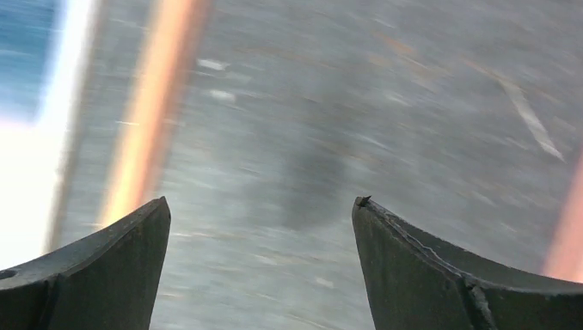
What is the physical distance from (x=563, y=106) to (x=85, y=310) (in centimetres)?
31.5

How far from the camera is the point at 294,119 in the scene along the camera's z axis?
0.903ft

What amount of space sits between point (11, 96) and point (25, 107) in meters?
0.014

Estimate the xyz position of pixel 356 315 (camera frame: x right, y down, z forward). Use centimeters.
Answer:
(4.8, 11.2, 28.0)

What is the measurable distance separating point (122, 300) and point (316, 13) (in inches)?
9.35

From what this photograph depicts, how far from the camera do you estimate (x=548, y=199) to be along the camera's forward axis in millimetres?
276

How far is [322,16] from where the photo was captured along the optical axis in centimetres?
27.2

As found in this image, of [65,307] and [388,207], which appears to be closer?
[65,307]

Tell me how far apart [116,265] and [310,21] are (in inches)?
9.07

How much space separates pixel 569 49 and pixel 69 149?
372mm

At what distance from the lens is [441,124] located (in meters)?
0.274

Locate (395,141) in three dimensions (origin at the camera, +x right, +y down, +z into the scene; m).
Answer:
(0.075, -0.017, 0.275)

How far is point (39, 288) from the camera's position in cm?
6.2

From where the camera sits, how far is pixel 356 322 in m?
0.280

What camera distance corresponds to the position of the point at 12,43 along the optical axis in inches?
10.67

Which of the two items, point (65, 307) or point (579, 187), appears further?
point (579, 187)

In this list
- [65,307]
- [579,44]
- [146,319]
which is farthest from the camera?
[579,44]

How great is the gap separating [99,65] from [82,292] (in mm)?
247

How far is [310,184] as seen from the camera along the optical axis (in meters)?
0.277

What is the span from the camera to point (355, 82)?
0.274m

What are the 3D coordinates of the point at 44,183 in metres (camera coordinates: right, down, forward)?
(-0.193, 0.014, 0.275)

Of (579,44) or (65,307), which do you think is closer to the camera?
(65,307)

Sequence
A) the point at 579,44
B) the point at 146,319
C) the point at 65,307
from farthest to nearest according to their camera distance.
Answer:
the point at 579,44 → the point at 146,319 → the point at 65,307
